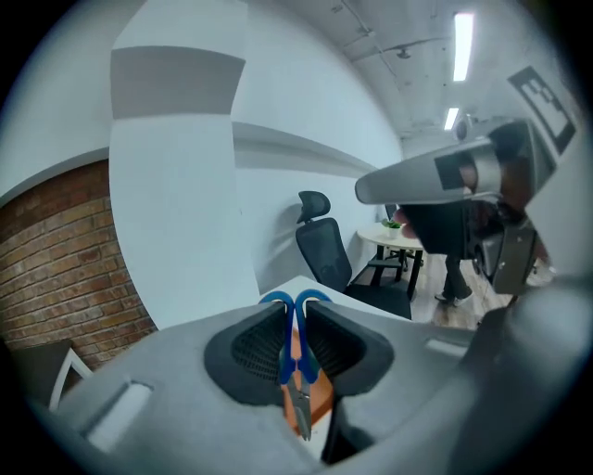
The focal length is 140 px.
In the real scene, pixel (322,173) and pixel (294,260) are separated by seventy-one centimetres, point to point.
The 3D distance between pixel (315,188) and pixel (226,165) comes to seventy-two centimetres.
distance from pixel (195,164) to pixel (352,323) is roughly fifty-three centimetres
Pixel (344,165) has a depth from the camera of one hundred twenty-eight centimetres.
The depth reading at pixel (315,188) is one hundred three centimetres.
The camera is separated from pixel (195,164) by thirty-six centimetres.
